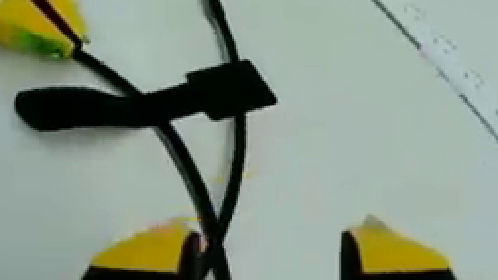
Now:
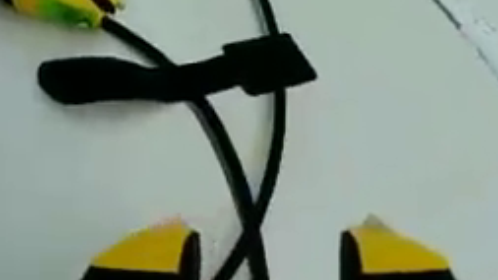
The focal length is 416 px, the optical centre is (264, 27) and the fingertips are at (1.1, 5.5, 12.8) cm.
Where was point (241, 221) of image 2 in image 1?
[207, 237]
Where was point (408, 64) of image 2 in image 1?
[368, 85]
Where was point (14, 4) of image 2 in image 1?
out of view
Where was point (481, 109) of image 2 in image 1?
[441, 126]
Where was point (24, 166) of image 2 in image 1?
[3, 190]
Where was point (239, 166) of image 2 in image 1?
[202, 187]
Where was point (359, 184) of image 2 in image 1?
[323, 199]
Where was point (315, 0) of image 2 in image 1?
[278, 27]
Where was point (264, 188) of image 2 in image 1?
[226, 207]
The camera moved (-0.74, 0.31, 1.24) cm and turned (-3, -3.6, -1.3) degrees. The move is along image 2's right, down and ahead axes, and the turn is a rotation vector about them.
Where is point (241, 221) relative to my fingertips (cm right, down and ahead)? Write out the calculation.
Same point in image 1: (207, 237)
Lens distortion: too large to triangulate
Depth ~ 15.9 cm
Right of the camera ~ -0.9 cm
Down from the camera ~ 8.0 cm
Offset = (right, down, depth) - fingertips = (-0.9, 8.0, 15.9) - (1.1, 5.5, 12.8) = (-2.0, 2.5, 3.1) cm
Between the fingers? no
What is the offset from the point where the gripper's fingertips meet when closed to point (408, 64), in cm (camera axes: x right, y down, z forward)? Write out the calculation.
Same point in image 1: (368, 85)
Lens distortion: too large to triangulate
Depth ~ 26.5 cm
Right of the camera ~ 9.6 cm
Down from the camera ~ 2.4 cm
Offset = (right, down, depth) - fingertips = (9.6, 2.4, 26.5) - (1.1, 5.5, 12.8) = (8.5, -3.1, 13.7) cm
Between the fingers? no
